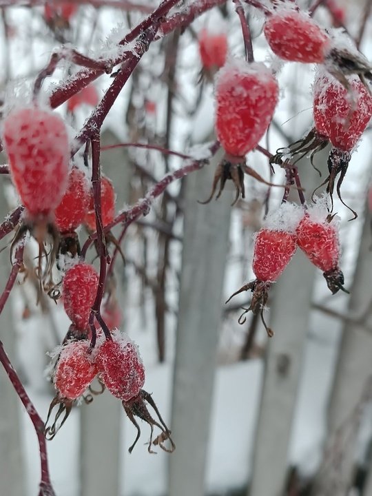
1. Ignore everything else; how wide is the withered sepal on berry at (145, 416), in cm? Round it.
1 centimeter
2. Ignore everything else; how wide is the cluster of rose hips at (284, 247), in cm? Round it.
2 centimeters
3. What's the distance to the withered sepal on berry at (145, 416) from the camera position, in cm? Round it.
18 centimeters
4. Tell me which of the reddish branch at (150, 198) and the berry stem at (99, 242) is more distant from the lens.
the reddish branch
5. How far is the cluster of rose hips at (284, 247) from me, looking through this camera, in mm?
179 millimeters
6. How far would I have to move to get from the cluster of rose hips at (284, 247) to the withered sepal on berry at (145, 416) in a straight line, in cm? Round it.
5 centimeters
